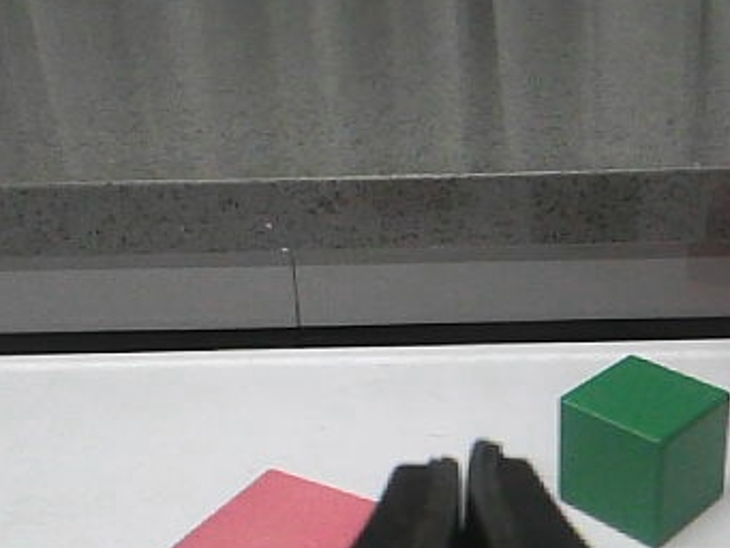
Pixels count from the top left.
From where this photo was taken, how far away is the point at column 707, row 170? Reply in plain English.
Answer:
Close to 50.3 cm.
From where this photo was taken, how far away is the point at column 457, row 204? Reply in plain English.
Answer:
Close to 52.4 cm.
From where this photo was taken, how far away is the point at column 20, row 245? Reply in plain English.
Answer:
Close to 55.7 cm.
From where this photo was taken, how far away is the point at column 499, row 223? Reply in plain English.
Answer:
Close to 52.7 cm.
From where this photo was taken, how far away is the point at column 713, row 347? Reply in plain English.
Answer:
Close to 53.5 cm.
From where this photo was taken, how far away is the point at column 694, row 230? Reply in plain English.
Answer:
Close to 51.9 cm.
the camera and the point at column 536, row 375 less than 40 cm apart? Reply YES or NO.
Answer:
NO
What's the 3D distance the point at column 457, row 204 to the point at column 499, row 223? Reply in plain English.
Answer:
Close to 2.4 cm.
